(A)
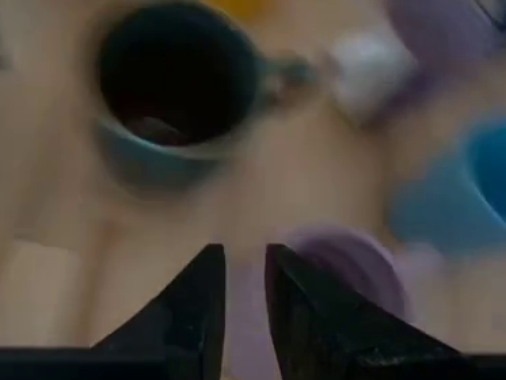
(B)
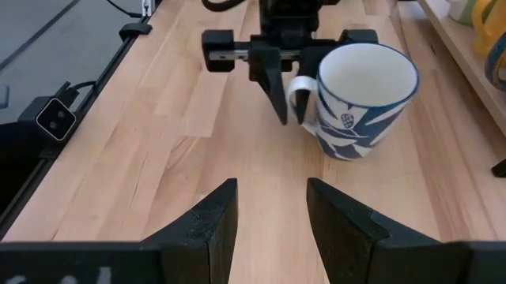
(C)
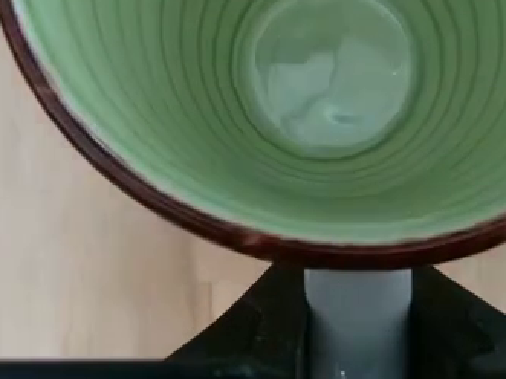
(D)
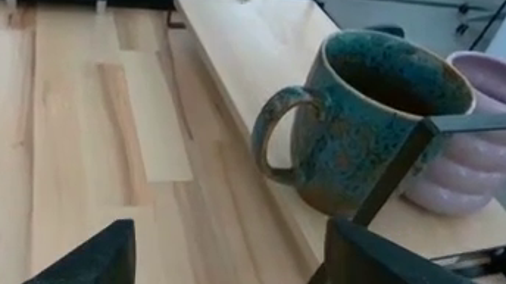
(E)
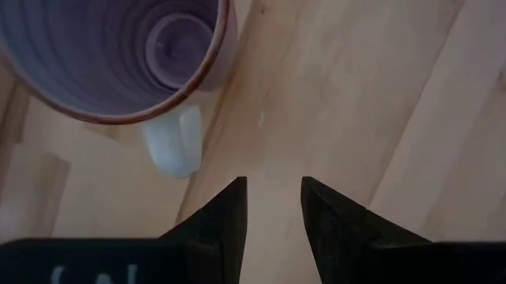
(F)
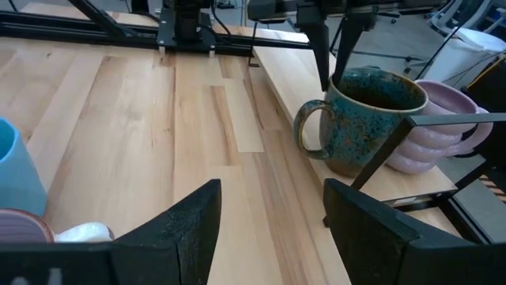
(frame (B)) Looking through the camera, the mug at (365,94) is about 25cm away.
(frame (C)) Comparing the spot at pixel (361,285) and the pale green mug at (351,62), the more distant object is the pale green mug at (351,62).
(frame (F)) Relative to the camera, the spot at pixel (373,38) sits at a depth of 336cm.
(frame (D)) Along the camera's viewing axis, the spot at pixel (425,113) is 35cm out.
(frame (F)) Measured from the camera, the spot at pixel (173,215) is 7cm away.
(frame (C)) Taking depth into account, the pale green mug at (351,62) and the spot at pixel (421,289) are 9cm apart.
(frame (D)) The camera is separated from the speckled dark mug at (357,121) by 29cm.
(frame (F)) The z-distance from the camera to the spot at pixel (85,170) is 32cm.
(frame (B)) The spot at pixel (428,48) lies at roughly 41cm from the camera.
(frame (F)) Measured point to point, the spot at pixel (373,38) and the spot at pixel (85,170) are 382cm apart.
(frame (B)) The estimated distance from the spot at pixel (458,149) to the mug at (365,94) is 15cm.
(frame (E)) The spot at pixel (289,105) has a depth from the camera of 19cm.
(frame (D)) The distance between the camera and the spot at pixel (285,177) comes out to 33cm.
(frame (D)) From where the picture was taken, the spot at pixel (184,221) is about 38cm away.
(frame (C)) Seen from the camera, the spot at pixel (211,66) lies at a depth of 12cm.
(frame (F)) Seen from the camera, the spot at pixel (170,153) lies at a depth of 37cm.
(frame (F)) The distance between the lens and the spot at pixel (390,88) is 30cm.
